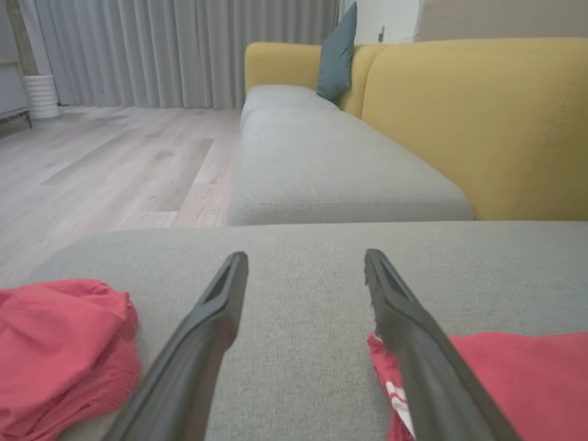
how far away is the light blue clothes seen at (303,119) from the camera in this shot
not visible

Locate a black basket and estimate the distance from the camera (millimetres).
black basket not visible

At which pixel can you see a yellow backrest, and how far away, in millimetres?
(513,122), 622 mm

